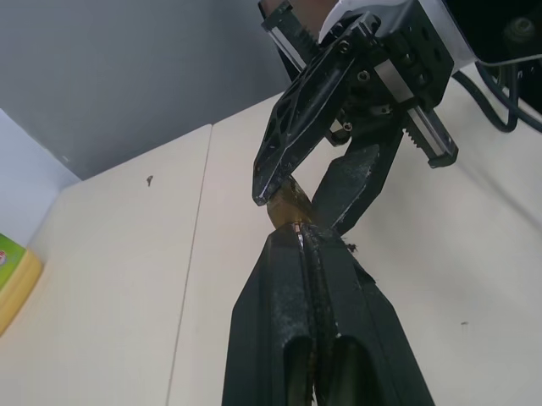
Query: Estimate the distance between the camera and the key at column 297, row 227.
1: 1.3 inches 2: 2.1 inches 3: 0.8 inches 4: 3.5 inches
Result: 4
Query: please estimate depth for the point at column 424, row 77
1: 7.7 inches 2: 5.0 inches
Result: 2
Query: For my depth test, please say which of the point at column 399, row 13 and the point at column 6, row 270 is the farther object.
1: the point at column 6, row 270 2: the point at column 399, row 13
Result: 1
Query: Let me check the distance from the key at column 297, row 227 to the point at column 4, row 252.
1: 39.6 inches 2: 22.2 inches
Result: 2
